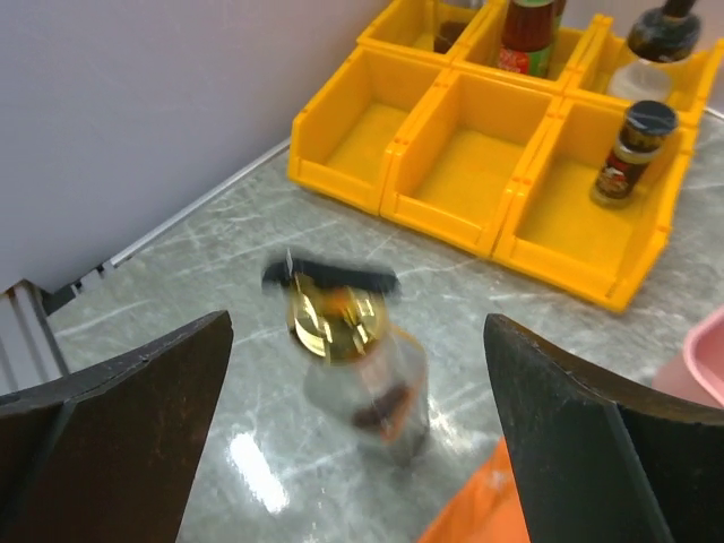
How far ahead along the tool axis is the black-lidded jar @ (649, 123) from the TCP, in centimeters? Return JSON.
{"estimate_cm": 25.1}
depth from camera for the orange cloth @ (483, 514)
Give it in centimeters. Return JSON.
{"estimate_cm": 33.0}
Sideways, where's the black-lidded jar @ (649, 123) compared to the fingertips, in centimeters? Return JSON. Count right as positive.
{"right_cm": 23.7}
